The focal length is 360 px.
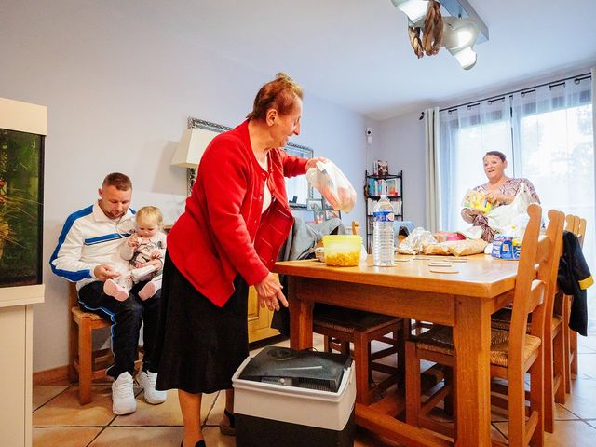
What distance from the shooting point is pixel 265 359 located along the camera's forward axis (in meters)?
1.18

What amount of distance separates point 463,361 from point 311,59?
2972mm

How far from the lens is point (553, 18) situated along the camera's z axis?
2.73m

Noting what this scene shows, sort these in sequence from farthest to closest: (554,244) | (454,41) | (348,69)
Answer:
(348,69) > (454,41) > (554,244)

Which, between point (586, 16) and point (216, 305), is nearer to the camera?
point (216, 305)

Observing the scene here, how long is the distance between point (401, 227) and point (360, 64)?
1.62 metres

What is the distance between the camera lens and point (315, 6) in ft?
8.24

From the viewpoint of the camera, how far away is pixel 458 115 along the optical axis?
4.30m

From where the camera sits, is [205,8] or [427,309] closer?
[427,309]

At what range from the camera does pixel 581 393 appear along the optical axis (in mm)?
1872

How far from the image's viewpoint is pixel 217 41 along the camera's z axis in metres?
2.94

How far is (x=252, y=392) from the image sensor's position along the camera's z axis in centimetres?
108

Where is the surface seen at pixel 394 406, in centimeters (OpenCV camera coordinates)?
(42, 79, 153)

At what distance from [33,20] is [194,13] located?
38.8 inches

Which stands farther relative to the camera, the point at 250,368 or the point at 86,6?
the point at 86,6

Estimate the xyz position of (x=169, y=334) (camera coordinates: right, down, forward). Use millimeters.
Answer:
(-436, 379, 1212)

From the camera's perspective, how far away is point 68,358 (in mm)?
2219

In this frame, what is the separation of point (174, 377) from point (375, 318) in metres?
0.92

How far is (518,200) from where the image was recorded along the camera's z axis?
2168mm

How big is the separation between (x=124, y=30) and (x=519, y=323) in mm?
2921

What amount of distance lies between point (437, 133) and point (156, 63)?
10.8 feet

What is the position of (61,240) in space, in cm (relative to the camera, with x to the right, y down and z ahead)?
(-133, 10, 200)

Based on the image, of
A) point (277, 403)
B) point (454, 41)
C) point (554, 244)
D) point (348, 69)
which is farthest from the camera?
point (348, 69)
